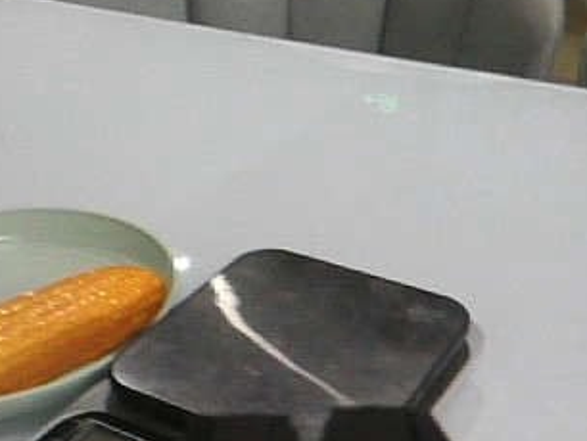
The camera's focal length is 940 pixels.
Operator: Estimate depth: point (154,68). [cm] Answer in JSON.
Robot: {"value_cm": 93.1}
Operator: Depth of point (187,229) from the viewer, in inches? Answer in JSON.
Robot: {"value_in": 25.0}
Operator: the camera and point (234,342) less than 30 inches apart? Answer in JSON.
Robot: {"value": true}
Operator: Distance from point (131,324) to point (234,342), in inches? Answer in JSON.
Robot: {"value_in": 2.9}
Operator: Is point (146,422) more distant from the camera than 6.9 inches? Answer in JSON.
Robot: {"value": true}
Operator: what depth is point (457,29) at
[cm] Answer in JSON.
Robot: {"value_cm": 116.1}
